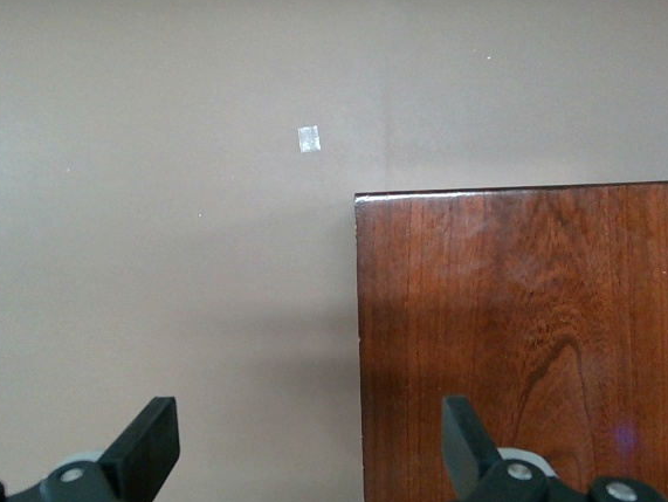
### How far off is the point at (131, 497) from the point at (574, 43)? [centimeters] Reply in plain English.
Around 60.2 centimetres.

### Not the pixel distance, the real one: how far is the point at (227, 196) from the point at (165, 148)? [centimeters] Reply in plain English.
Approximately 10.0 centimetres.

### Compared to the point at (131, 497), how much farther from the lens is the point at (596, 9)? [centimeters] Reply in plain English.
Looks like 39.7 centimetres.

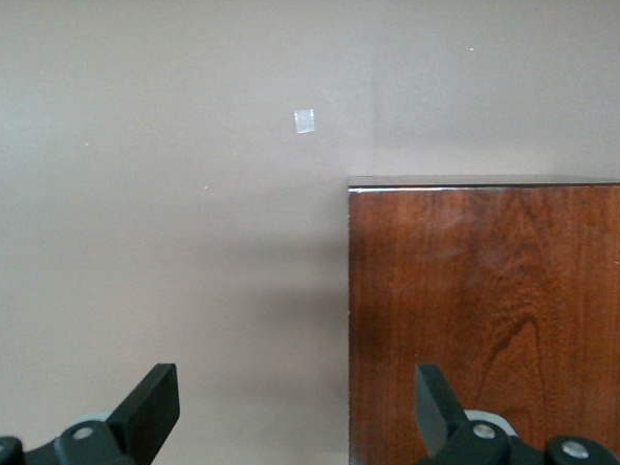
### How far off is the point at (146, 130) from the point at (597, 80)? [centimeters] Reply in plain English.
Around 59.4 centimetres.

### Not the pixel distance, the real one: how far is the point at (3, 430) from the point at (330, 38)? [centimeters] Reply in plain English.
Approximately 81.1 centimetres.

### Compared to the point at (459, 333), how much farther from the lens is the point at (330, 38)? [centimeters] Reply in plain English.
Looks like 16.5 centimetres.

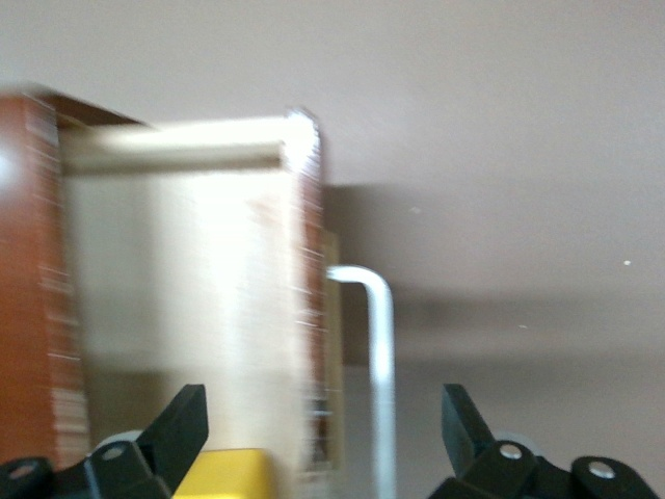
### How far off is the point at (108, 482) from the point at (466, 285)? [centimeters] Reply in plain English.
Around 32.2 centimetres.

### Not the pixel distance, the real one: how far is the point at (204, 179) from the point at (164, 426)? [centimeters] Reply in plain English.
Approximately 14.7 centimetres.

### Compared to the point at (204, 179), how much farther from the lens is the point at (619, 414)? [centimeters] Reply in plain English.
Looks like 12.7 centimetres.

